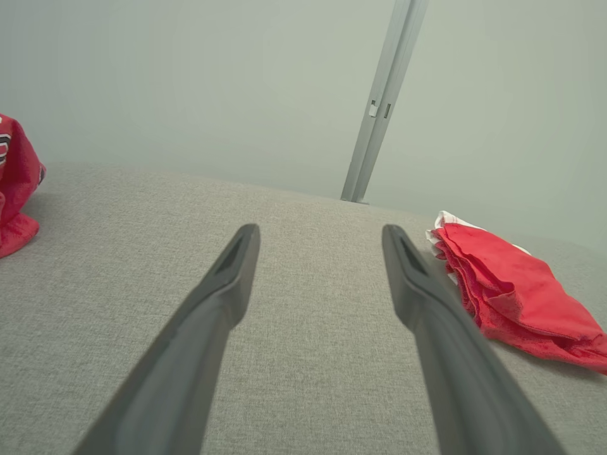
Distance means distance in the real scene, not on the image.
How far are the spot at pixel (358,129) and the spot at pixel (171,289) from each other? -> Somewhere around 61.8 centimeters.
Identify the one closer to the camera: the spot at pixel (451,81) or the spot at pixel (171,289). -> The spot at pixel (171,289) is the nearer one.
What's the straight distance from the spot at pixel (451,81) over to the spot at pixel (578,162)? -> My estimate is 46.6 centimeters.
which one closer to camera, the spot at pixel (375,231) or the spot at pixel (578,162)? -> Pretty sure it's the spot at pixel (375,231).
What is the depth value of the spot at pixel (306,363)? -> The spot at pixel (306,363) sits about 23.4 centimeters away.
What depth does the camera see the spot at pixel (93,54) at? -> The depth is 64.5 centimeters.
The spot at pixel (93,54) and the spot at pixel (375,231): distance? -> The distance is about 70.2 centimeters.
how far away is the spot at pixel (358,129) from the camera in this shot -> The depth is 75.0 centimeters.
